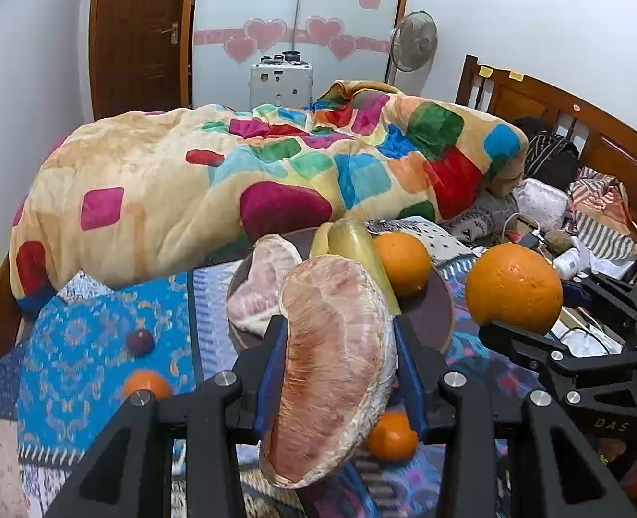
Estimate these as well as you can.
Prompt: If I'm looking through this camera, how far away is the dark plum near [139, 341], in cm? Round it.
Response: 20

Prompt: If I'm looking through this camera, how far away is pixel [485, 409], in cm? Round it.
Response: 6

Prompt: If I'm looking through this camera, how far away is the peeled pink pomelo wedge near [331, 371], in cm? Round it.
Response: 10

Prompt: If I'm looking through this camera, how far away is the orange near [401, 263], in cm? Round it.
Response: 24

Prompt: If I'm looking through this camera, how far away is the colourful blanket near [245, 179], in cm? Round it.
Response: 44

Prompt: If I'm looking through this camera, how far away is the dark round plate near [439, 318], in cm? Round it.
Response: 23

